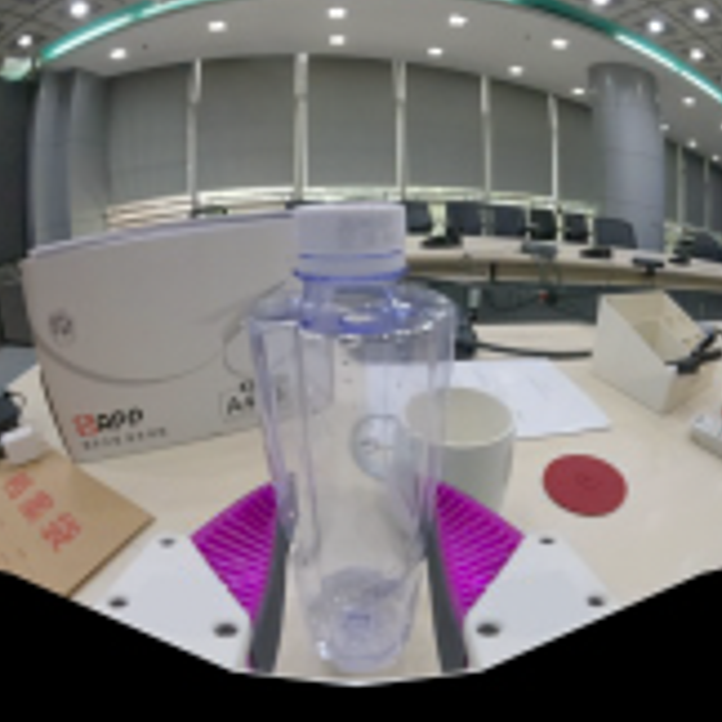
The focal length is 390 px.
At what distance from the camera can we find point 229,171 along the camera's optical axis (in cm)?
445.6

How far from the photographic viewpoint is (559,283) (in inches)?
69.98

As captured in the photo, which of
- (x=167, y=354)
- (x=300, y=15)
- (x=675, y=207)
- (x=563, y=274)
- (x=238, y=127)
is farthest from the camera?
(x=675, y=207)

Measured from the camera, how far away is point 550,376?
52.3 centimetres

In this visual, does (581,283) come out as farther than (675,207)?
No

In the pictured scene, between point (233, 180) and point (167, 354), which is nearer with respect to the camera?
point (167, 354)

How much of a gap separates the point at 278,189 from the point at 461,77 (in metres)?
3.241

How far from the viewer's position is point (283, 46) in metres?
3.617

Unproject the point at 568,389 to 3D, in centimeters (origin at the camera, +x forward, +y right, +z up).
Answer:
(48.1, 28.4, -4.4)

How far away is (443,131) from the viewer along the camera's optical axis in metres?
4.806

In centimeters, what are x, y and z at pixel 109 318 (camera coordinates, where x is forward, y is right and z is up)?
(29.9, -22.9, 3.4)

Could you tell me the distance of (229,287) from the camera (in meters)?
0.348

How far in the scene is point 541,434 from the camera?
393mm

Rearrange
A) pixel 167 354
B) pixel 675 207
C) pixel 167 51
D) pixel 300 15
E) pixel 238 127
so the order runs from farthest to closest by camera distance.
pixel 675 207 > pixel 238 127 > pixel 167 51 > pixel 300 15 > pixel 167 354

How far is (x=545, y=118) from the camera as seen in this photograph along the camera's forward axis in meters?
4.943

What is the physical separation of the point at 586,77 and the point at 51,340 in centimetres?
635.0

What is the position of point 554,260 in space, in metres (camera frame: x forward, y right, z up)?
(1.710, 0.961, 0.481)

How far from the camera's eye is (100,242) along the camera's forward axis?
279mm

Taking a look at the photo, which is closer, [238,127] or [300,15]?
[300,15]

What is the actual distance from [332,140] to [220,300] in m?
5.127

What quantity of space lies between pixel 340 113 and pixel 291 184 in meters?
1.205

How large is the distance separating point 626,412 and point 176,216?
5326 mm

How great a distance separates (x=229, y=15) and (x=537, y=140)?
4924 mm
